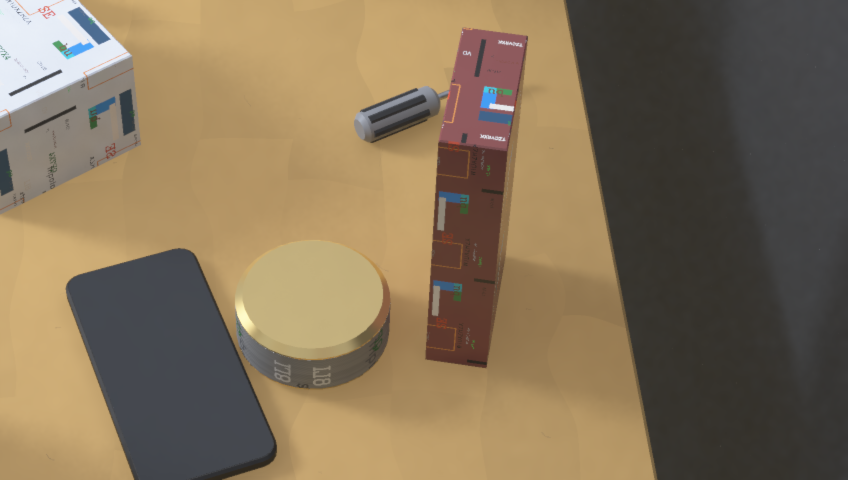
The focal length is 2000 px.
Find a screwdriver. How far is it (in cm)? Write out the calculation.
Location: (398, 113)
Edges: (396, 96), (408, 127)
Apparent size = √((408 − 396)² + (127 − 96)²) = 33 px
Real size ≈ 2.0 cm
Depth = focal length × real size ÷ apparent size = 2000 × 2.0 ÷ 33 = 121.2 cm
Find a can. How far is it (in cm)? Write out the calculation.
Location: (312, 314)
Edges: (236, 315), (389, 315)
Apparent size = 389 − 236 = 153 px
Real size ≈ 8.3 cm
Depth = focal length × real size ÷ apparent size = 2000 × 8.3 ÷ 153 = 108.5 cm
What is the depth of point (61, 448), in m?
1.059
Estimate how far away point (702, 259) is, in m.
1.427
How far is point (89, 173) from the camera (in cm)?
119.2
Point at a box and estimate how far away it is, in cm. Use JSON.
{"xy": [474, 195], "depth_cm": 100.2}
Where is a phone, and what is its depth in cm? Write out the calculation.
Location: (170, 370)
Edges: (103, 395), (234, 347)
Apparent size = √((234 − 103)² + (395 − 347)²) = 140 px
Real size ≈ 7.6 cm
Depth = focal length × real size ÷ apparent size = 2000 × 7.6 ÷ 140 = 108.6 cm
